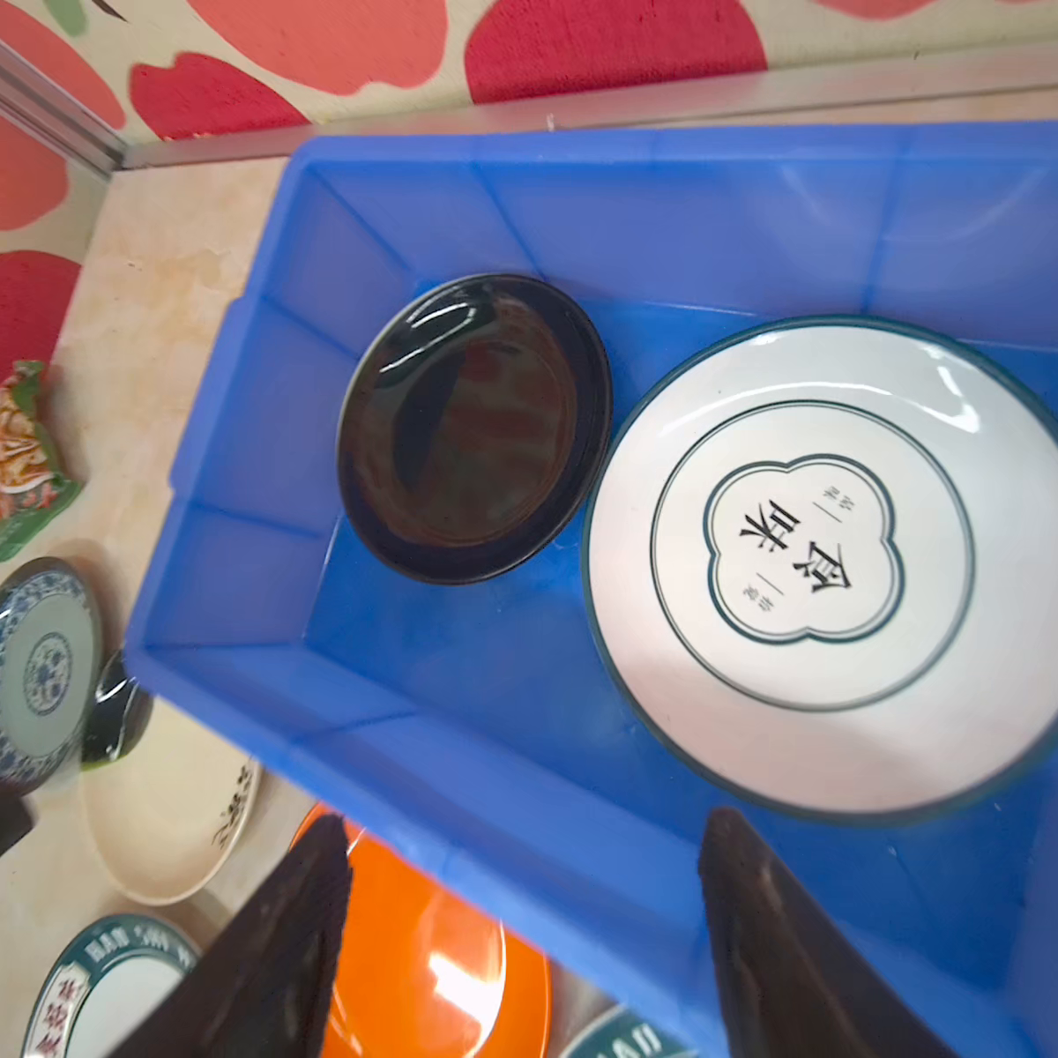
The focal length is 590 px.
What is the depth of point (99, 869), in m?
0.376
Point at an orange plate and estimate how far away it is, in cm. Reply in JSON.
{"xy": [412, 927], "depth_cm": 28.1}
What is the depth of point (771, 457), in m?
0.248
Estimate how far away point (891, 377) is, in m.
0.231
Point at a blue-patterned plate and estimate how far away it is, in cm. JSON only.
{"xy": [35, 651], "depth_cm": 42.3}
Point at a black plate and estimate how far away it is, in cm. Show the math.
Position in the image: (476, 416)
Edge pixels: (475, 277), (475, 581)
Span in the image = 581 − 277 = 304 px
Physical span ≈ 14.6 cm
Distance = focal length × physical span / span in the image = 590 × 14.6 / 304 = 28.3 cm
